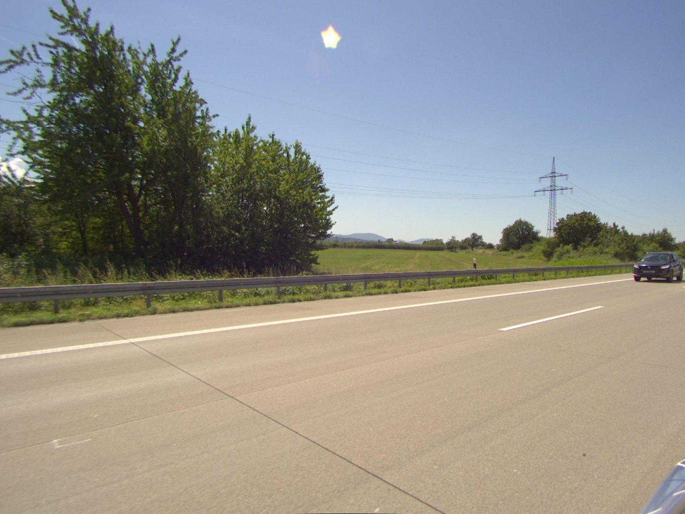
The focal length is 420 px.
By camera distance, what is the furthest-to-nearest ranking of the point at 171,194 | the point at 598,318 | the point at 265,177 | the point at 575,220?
the point at 575,220 > the point at 265,177 > the point at 171,194 > the point at 598,318

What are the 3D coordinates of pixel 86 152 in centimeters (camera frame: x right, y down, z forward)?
(-1065, -419, 1786)

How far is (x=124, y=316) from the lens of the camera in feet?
32.7

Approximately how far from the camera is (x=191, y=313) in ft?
34.2

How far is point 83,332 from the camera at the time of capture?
8.11 metres

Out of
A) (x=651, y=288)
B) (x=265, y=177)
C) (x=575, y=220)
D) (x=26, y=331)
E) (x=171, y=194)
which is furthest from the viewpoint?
(x=575, y=220)

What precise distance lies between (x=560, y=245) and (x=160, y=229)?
74.9 meters

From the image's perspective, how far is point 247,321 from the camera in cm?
926

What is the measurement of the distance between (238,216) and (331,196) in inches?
209

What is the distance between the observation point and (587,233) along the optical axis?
2941 inches

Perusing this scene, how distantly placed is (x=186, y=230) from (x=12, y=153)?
295 inches

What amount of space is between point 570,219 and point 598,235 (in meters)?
9.57

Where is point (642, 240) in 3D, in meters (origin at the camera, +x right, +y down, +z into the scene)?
(47.07, -2.40, 65.88)

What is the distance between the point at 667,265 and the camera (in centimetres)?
2370

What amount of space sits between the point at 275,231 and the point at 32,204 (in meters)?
11.5

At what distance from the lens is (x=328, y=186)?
27051 mm

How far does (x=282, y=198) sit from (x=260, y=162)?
2.71 m

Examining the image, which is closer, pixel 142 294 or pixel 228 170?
pixel 142 294

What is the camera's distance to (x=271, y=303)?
1266 cm

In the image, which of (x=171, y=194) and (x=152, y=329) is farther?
(x=171, y=194)

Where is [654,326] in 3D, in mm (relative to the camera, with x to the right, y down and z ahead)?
(6347, 1351, 8549)

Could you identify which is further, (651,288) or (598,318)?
(651,288)

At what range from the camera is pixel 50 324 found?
8989 millimetres
